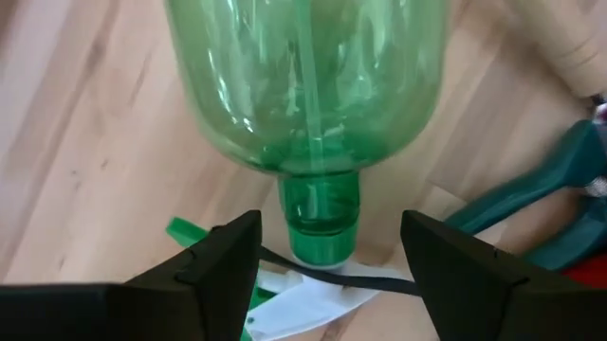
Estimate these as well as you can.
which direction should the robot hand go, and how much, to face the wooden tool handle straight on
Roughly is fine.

9 cm right, 7 cm up

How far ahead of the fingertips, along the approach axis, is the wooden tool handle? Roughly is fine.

4 cm

